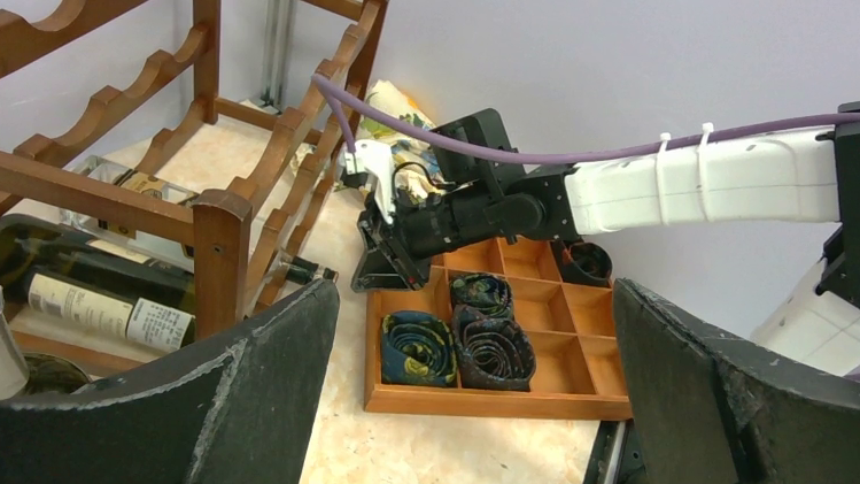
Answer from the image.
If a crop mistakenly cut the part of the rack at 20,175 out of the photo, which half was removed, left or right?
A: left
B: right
A: left
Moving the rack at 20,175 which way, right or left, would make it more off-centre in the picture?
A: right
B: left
B: left
